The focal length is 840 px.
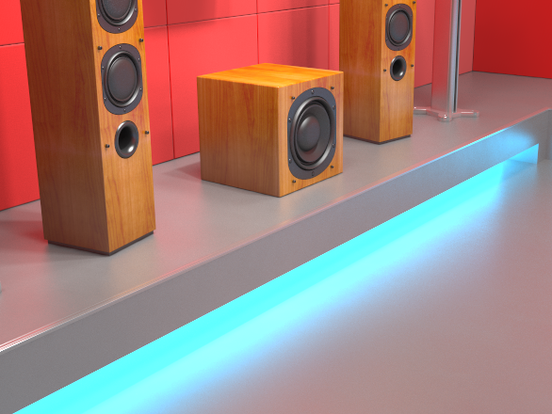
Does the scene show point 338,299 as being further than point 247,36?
No

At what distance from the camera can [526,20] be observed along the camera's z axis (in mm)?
4693

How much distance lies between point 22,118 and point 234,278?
871 millimetres

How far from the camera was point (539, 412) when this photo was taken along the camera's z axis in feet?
6.33

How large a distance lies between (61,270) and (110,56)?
1.82ft

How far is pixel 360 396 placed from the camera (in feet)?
6.61

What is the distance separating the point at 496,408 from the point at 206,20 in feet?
6.07

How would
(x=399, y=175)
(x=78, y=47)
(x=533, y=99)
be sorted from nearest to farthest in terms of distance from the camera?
(x=78, y=47)
(x=399, y=175)
(x=533, y=99)

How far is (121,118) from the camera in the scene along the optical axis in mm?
2183

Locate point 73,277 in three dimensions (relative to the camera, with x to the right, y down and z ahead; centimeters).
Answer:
(-50, 17, 210)

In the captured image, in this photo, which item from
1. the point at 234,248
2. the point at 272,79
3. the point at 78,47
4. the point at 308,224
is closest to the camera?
the point at 78,47

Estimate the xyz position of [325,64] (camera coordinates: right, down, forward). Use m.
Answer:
(0.23, -0.65, 3.79)

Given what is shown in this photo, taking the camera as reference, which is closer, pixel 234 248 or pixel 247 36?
pixel 234 248

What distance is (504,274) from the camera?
269cm

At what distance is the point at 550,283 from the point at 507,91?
1.96 m

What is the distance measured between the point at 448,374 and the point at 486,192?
1566mm

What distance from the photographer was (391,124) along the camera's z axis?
3329 mm

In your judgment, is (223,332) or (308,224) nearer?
(223,332)

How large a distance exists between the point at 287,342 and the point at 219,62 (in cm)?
135

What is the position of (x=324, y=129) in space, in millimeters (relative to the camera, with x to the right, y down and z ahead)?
(165, -264, 2821)

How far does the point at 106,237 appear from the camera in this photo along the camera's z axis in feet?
7.25

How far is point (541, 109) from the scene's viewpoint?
12.8ft

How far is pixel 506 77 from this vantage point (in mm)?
4754
